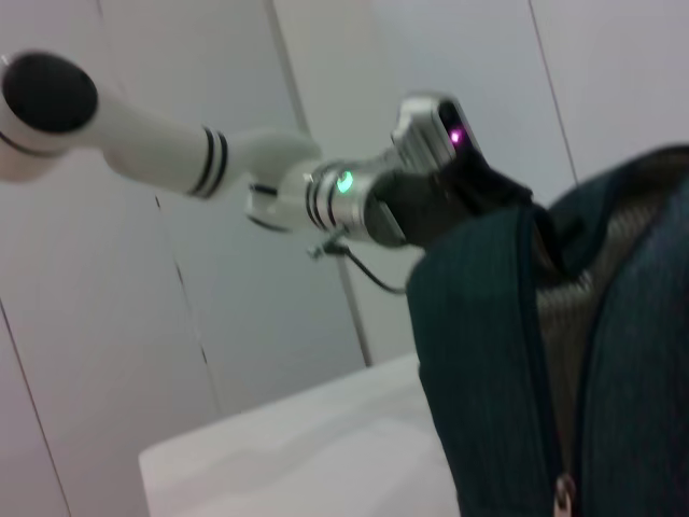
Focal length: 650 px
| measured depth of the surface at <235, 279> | 1.47m |
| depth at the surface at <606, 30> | 0.68m |
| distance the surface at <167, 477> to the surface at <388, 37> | 0.75m |
